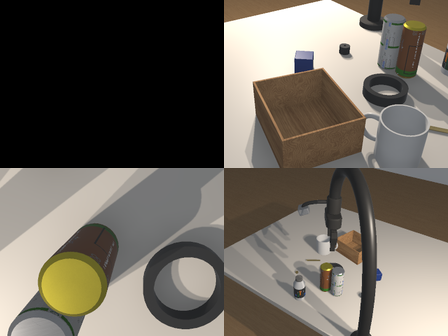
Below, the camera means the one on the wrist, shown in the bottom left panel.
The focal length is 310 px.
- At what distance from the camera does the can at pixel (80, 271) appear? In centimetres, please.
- It's about 23.7 centimetres away.
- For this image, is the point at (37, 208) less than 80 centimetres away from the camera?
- yes
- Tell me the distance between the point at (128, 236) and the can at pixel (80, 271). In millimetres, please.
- About 137 millimetres.
